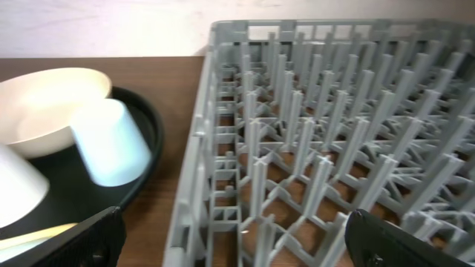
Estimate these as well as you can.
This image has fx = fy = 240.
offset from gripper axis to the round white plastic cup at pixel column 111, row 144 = 5.3 inches left / 1.9 inches down.
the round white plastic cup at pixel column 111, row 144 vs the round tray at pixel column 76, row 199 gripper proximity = The round white plastic cup.
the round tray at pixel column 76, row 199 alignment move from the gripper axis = 7.2 inches left / 4.4 inches down.
